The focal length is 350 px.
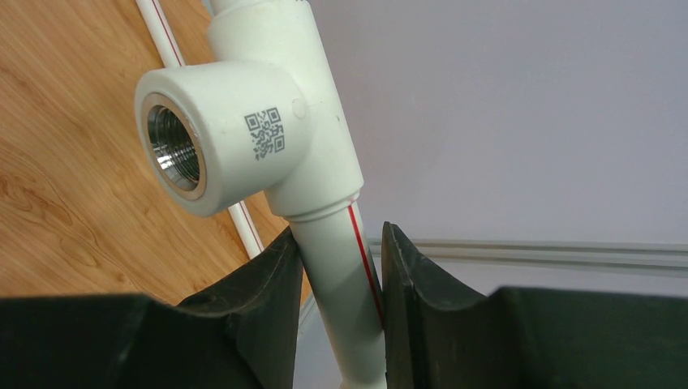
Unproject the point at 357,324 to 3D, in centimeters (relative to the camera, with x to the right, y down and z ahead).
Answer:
(0.6, 4.9, 12.8)

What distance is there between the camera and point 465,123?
48.3 cm

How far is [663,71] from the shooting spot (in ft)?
1.137

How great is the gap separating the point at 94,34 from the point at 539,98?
1.746ft

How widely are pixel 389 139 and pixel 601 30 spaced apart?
29.3 cm

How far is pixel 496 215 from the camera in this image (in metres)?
0.558

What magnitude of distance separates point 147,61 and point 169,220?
8.14 inches

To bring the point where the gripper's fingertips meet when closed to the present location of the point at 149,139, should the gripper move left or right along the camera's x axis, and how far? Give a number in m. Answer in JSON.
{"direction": "left", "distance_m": 0.047}

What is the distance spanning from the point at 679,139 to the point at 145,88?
50.9 cm

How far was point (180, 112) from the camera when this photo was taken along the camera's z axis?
8.3 cm

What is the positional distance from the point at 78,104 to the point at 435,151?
1.524 ft

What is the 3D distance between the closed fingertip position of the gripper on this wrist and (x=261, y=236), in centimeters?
43.0

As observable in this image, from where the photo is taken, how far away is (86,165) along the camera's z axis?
38.6cm

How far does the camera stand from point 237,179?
90 mm

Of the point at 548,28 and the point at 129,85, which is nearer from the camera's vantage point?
the point at 548,28

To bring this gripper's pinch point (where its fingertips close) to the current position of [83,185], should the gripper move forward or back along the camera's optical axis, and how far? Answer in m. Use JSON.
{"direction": "forward", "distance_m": 0.234}

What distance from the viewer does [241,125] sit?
0.086m

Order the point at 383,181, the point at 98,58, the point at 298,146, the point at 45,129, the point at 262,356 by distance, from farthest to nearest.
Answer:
the point at 383,181, the point at 98,58, the point at 45,129, the point at 298,146, the point at 262,356

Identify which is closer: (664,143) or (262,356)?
(262,356)

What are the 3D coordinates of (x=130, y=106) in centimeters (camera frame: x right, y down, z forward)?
(-25.9, -10.6, 42.5)

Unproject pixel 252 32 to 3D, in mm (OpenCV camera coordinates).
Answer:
(-25, -45, 98)

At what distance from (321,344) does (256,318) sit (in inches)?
23.39

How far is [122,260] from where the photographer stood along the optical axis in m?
0.408

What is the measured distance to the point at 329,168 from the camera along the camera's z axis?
0.360 ft

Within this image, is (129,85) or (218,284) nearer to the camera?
(218,284)

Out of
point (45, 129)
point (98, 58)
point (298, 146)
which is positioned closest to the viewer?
point (298, 146)

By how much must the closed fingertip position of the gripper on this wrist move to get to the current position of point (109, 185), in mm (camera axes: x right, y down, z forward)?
(-263, -26, 253)
